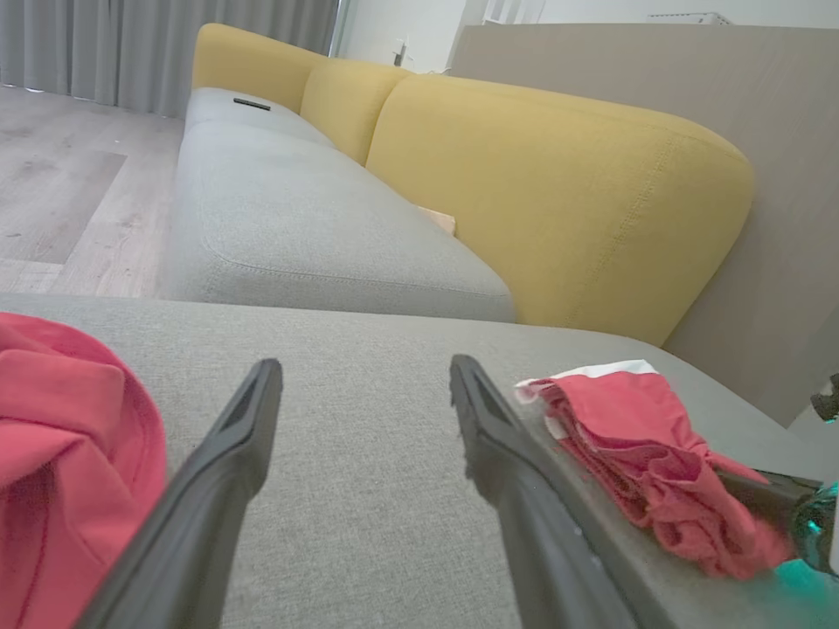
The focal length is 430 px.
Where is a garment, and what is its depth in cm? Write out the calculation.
Location: (617, 418)
Edge pixels: (619, 506), (694, 431)
Apparent size = √((694 − 619)² + (506 − 431)²) = 106 px
True size ≈ 7.2 cm
Distance from the camera = focal length × true size / apparent size = 430 × 7.2 / 106 = 29.2 cm
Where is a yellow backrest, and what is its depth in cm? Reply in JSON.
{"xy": [593, 190], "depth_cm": 69.4}
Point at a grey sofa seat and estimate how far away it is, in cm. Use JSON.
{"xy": [294, 234], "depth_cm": 62.8}
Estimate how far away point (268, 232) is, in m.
0.61
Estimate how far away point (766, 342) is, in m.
0.71
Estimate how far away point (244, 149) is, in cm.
98.6
